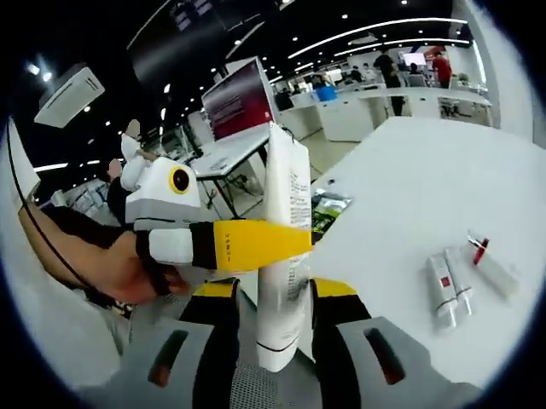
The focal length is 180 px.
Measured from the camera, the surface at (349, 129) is 2.54 metres away.
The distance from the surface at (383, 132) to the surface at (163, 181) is 0.86 metres.
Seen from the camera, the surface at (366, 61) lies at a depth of 3.48 metres.
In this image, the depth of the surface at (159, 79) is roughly 2.65 metres.
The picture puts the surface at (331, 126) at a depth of 2.73 metres.
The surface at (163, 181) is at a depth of 0.14 metres.
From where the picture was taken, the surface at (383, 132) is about 0.68 metres away.
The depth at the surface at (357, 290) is 0.22 metres.
